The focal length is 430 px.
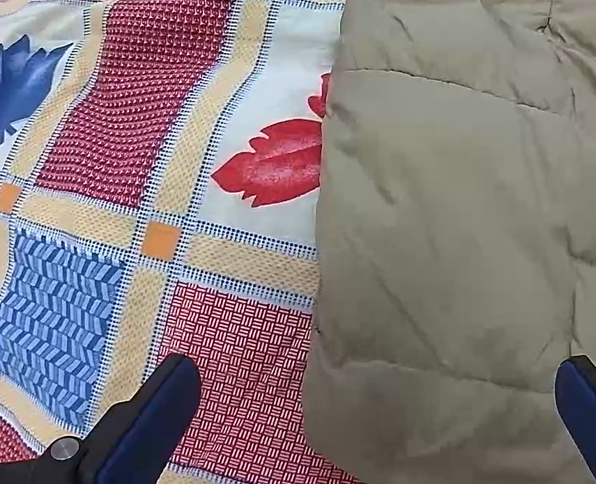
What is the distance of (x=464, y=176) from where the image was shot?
0.497 ft

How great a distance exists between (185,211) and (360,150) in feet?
0.331

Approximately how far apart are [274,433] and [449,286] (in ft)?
0.364

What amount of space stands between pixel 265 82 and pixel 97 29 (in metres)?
0.138

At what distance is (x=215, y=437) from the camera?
0.639ft

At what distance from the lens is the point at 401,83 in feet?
0.533

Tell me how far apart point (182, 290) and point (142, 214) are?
0.045 meters

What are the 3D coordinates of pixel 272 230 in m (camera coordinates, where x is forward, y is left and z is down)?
(0.215, 0.013, -0.005)

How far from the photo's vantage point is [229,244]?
0.216 metres

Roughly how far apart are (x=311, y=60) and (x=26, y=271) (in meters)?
0.209

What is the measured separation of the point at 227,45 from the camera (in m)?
0.241

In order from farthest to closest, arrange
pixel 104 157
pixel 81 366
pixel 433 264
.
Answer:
pixel 104 157 → pixel 81 366 → pixel 433 264

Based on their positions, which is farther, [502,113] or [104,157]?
[104,157]

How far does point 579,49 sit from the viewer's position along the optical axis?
0.167m

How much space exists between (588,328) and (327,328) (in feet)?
0.343

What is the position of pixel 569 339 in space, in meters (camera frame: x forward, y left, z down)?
(0.141, -0.104, 0.039)

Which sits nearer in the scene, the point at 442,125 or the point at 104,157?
the point at 442,125

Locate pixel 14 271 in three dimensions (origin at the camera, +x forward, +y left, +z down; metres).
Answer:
(0.226, 0.177, 0.018)

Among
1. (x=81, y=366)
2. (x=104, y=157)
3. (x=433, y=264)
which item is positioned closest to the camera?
(x=433, y=264)

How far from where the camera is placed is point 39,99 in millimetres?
254

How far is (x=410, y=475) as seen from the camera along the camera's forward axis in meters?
0.153

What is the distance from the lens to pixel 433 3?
0.172 meters

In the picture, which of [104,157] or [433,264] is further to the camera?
[104,157]
